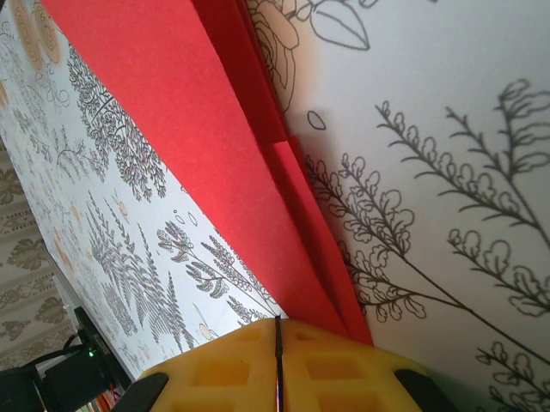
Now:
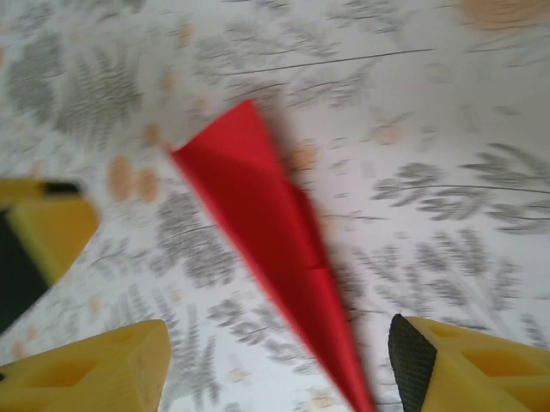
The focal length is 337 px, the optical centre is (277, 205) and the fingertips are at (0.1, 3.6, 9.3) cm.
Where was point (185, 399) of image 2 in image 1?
[170, 337]
